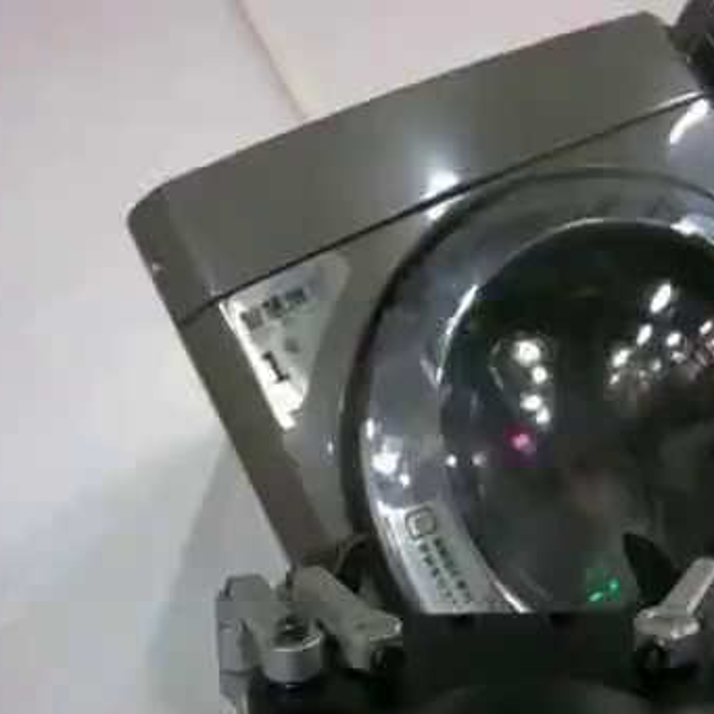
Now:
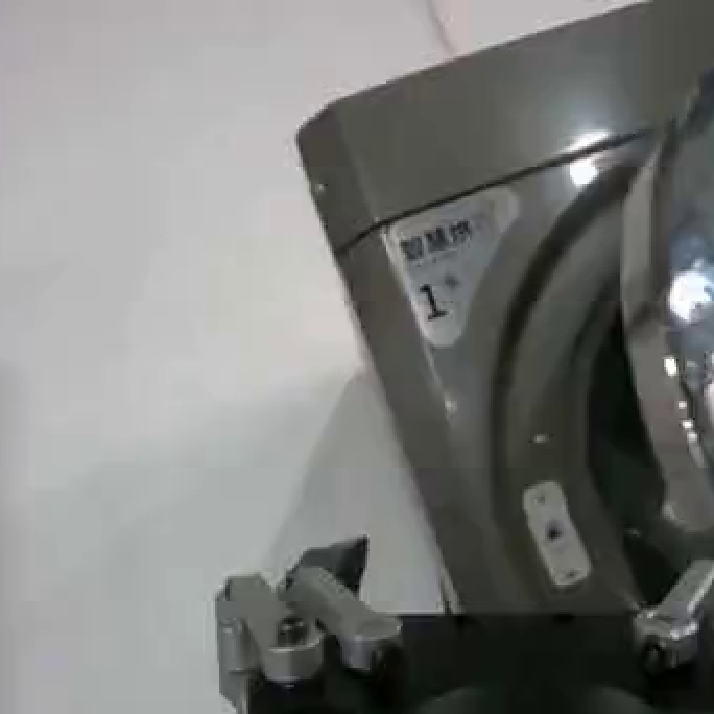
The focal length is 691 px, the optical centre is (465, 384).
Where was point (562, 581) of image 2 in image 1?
[426, 615]
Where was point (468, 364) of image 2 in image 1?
[317, 420]
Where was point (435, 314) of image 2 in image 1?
[279, 378]
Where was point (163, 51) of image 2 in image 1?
out of view
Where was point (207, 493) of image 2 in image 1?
[84, 575]
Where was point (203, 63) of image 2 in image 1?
[37, 133]
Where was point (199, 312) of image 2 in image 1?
[57, 388]
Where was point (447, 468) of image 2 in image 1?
[307, 524]
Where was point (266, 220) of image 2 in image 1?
[121, 287]
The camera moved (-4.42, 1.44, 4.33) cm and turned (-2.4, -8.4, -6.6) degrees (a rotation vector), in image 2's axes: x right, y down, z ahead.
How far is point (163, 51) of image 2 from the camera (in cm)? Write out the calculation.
Same point in image 1: out of view, so can't triangulate
Estimated depth ≈ 137.5 cm
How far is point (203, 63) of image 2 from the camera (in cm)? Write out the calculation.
Same point in image 1: (37, 133)
Lens distortion: small
Corrected for the turn = (37, 133) rotated by (2.4, 8.4, 6.6) degrees = (191, 80)
Disparity in y = 80 - 63 = 17 px
Pixels from centre = 80 - 384 = -304 px
Depth = (focal length * move down - pixels from centre * move ahead) / disparity = (691 * 1.44 - (-304) * 4.33) / 17 = (995.04 - (-1316.32)) / 17 = 2311.36 / 17 = 136.0 cm
